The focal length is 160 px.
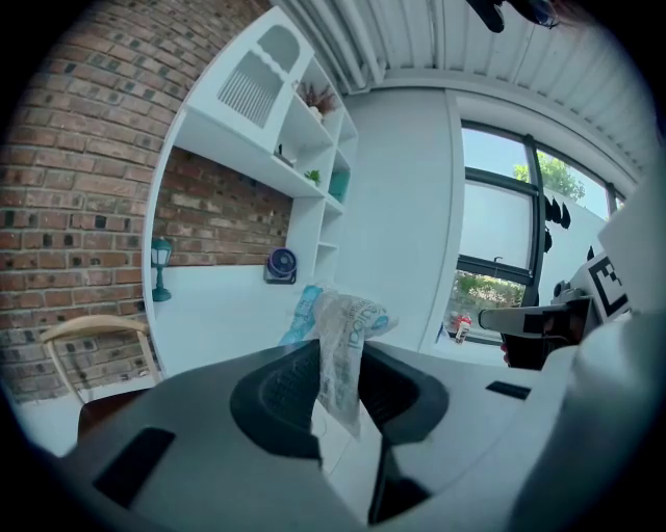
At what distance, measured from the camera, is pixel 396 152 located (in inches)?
39.89

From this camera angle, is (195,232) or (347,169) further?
(347,169)

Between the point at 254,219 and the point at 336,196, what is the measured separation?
1.694 ft

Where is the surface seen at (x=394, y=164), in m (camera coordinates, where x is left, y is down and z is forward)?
(-0.445, -0.748, 1.024)

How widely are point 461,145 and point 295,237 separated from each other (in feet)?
4.76

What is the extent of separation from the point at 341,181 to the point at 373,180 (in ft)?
0.86

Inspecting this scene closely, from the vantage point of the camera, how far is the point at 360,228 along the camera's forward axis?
44.06 inches

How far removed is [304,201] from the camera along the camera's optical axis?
85.2 centimetres

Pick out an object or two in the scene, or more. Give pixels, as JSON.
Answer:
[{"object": "wrapper", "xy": [344, 330]}]

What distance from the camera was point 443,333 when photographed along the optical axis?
44.20 inches

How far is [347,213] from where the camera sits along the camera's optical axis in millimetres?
1142

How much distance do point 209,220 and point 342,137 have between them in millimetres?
1071

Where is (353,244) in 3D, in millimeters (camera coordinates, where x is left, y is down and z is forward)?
(-130, -142, 1140)

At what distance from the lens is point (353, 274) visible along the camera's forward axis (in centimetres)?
114.8

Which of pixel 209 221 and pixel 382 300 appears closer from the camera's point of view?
pixel 209 221

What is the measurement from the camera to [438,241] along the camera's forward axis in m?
0.97

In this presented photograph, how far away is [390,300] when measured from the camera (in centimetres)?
107.8
